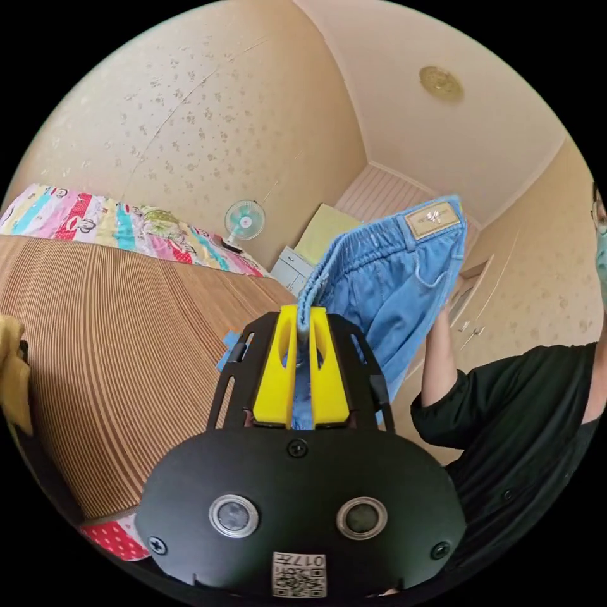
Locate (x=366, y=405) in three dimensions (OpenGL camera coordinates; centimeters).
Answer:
(2.5, -3.9, -6.4)

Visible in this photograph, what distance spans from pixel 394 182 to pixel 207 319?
10.411 ft

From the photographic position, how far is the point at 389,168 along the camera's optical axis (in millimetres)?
2143

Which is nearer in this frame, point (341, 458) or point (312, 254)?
point (341, 458)

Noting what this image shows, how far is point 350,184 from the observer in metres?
2.45

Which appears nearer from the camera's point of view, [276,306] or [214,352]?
[214,352]

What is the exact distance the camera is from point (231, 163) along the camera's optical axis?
1.11 metres

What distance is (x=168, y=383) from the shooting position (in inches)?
10.72

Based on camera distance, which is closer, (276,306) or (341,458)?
(341,458)

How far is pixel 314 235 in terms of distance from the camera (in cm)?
239.1

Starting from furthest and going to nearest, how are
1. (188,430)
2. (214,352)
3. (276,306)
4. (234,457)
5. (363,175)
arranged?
(363,175), (276,306), (214,352), (188,430), (234,457)

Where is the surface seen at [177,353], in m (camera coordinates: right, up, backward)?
(-0.298, -0.103, -0.346)

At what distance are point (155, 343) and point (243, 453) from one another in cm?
42.6

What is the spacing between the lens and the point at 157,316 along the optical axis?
0.38 metres

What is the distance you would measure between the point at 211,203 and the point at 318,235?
1504mm

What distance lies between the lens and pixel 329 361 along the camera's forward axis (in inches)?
3.21

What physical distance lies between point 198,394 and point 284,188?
6.810ft

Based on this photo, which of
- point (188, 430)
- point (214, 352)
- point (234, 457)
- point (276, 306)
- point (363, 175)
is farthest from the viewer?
point (363, 175)

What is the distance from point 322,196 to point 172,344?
8.533ft

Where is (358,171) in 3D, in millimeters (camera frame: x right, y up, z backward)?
(878, 2272, -2338)

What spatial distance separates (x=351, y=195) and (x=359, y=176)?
0.42 metres

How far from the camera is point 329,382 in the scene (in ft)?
0.24

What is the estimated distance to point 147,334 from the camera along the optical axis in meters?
0.32
